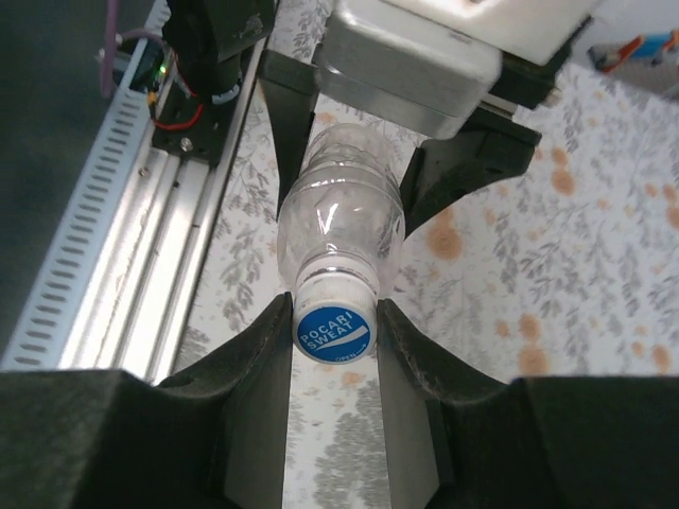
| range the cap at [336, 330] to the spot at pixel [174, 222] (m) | 0.328 |
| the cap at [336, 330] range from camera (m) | 0.137 |
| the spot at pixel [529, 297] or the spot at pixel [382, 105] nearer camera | spot at pixel [382, 105] |
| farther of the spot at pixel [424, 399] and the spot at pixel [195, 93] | spot at pixel [195, 93] |
